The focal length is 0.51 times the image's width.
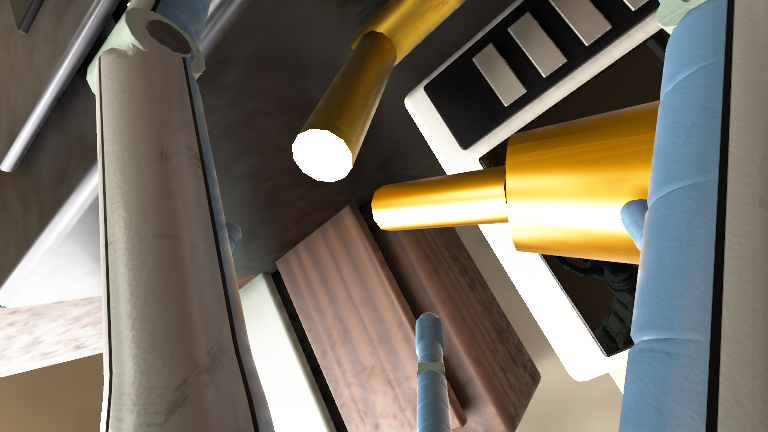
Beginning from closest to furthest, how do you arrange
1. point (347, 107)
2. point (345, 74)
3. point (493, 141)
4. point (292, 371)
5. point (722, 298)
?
point (722, 298)
point (347, 107)
point (345, 74)
point (493, 141)
point (292, 371)

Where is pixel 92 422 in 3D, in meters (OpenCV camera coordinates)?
(-1.060, 0.751, 1.460)

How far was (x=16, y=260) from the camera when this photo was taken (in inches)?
22.41

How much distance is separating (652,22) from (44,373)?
6.436ft

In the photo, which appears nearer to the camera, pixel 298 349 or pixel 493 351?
pixel 493 351

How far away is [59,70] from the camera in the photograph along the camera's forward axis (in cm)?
46.7

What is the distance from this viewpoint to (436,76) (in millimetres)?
541

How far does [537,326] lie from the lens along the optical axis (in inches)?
47.53

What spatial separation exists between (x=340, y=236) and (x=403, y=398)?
37.8cm

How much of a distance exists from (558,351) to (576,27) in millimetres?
372

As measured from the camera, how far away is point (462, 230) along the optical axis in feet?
4.368

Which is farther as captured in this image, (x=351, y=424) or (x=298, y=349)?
(x=298, y=349)

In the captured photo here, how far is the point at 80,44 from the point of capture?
1.477 ft

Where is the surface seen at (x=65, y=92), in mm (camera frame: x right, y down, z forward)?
(-401, -156, 506)

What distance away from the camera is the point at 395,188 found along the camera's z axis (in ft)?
0.961

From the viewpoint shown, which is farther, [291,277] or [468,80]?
[291,277]

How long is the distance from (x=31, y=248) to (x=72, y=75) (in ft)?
0.818

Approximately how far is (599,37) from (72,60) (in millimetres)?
597

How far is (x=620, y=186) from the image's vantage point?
0.613 feet

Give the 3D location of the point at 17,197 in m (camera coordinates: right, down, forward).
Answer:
(-0.523, -0.026, 0.573)

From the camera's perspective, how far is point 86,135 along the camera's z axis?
1.564ft

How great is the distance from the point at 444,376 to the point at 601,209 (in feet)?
0.360

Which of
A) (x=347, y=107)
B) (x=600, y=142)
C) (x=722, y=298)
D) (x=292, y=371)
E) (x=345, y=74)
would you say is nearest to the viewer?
(x=722, y=298)
